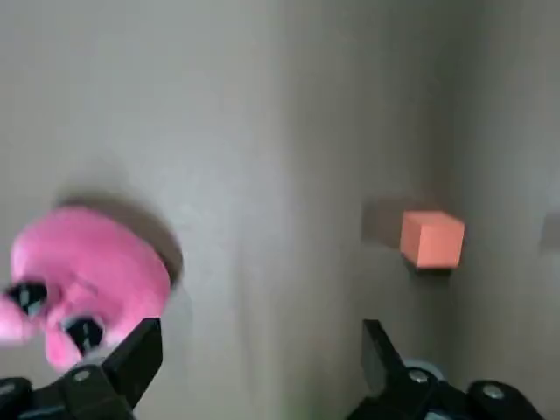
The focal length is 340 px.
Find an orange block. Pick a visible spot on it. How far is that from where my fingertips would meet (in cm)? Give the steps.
Where the fingertips would meet: at (263, 325), depth ~ 15.6 cm
Orange block: at (431, 239), depth ~ 45.6 cm
Ahead = object depth - fingertip depth = 45.6 - 15.6 = 30.0 cm
Right of the fingertips ~ 21.1 cm
Down from the fingertips ~ -1.8 cm
Straight-line distance = sqrt(ahead**2 + right**2 + down**2) = sqrt(30.0**2 + 21.1**2 + (-1.8)**2) = 36.7 cm
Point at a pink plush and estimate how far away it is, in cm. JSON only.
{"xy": [83, 280], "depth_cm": 37.7}
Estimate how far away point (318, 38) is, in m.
0.440
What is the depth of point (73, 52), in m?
0.431
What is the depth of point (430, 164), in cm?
49.2
